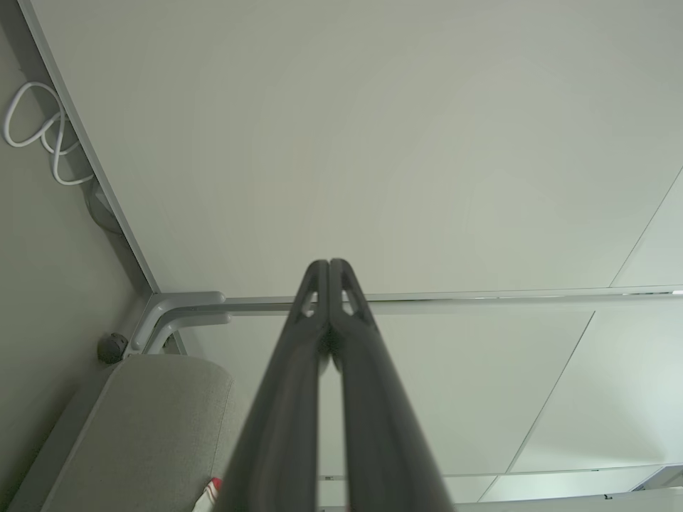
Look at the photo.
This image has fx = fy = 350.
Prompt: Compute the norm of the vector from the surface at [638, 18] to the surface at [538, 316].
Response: ~0.657 m

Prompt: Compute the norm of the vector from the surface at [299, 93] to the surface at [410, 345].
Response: ~0.706 m

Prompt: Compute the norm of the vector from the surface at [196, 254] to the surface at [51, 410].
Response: ~0.381 m

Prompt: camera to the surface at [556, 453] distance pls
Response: Close to 1.366 m.

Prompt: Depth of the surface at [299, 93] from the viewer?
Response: Its depth is about 0.572 m.

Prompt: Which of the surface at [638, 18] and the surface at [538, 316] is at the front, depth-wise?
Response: Looks like the surface at [638, 18].

